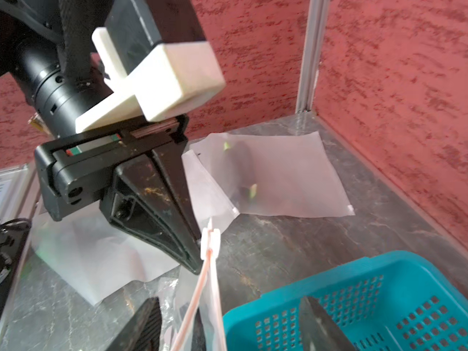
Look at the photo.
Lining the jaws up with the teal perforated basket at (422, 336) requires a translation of 8.9 in right and 7.9 in down.
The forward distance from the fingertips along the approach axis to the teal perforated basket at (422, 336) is 4.6 in.
